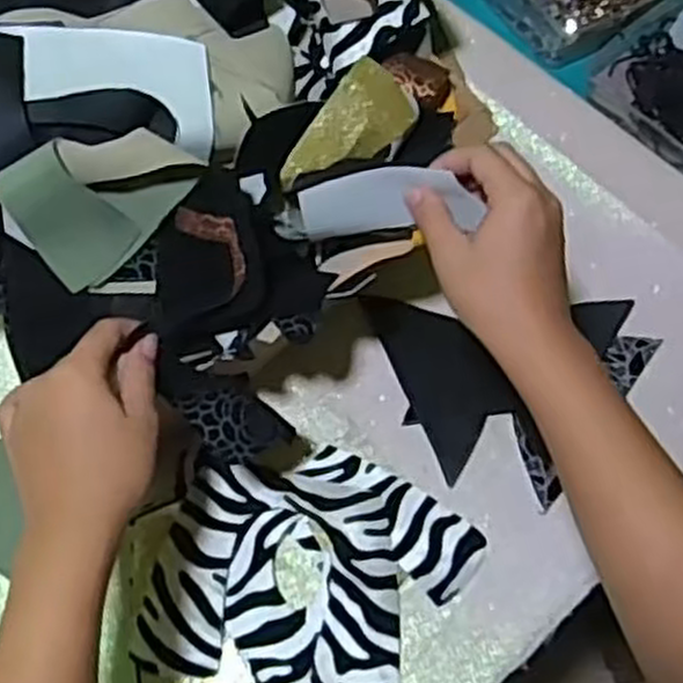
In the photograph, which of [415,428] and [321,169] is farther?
[415,428]

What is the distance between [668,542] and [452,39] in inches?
18.03

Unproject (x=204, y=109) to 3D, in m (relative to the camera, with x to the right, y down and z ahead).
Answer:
(-0.081, -0.137, 0.507)

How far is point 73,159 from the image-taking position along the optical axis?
0.49 m

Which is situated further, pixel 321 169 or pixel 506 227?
pixel 321 169

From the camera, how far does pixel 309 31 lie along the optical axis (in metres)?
0.58

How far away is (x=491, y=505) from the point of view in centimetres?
59.6

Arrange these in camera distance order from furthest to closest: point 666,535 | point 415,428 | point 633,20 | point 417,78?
point 633,20
point 415,428
point 417,78
point 666,535

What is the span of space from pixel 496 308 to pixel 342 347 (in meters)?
0.20

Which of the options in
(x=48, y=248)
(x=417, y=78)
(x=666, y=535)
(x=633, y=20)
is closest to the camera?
(x=666, y=535)

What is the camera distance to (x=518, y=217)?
17.32 inches

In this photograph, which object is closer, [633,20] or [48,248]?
[48,248]

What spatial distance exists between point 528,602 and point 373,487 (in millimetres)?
113

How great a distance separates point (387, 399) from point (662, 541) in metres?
0.24

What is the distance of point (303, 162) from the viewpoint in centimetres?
52.3

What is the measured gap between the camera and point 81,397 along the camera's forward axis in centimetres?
43.4

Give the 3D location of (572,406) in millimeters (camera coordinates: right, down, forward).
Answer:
(108, 29, 431)

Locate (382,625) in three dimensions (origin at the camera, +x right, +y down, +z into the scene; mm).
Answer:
(24, 166, 569)

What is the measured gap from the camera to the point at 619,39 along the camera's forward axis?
0.83m

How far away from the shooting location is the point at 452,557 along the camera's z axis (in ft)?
1.91

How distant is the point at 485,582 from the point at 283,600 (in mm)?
125

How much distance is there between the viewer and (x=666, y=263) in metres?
0.66

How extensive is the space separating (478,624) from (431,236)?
24.9cm
